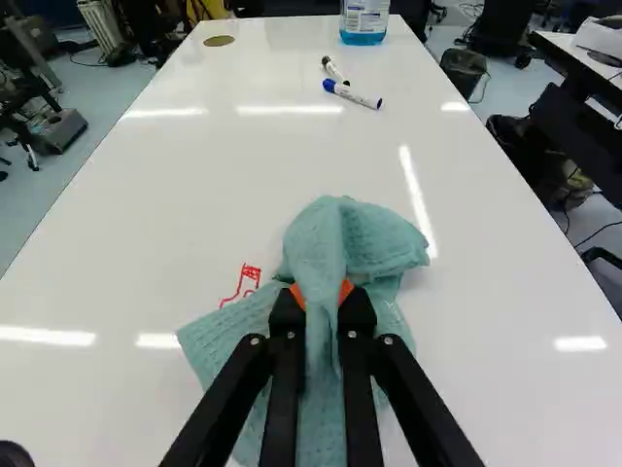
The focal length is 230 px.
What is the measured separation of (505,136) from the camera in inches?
39.79

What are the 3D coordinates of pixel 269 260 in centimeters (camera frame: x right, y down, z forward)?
(-5.1, 1.7, 23.3)

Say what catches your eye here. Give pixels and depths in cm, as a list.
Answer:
- worktop [147, 244]: 24.2 cm

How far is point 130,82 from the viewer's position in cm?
218.9

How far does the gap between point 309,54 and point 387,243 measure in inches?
21.36

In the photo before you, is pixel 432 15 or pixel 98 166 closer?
pixel 98 166

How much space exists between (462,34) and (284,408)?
4494 millimetres

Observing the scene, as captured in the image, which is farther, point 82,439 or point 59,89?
point 59,89

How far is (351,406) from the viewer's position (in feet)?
0.307

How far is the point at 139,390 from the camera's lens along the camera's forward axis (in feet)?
0.561

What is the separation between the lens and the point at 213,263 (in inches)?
9.08

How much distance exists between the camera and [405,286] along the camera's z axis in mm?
218

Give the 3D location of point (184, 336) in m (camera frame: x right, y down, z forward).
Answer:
(-0.094, 0.064, 0.159)

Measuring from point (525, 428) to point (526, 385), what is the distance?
29 millimetres

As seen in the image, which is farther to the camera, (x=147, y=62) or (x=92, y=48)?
(x=92, y=48)

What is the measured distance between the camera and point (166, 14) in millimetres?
2424

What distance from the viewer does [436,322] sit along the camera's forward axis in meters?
0.200

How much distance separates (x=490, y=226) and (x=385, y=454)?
240mm
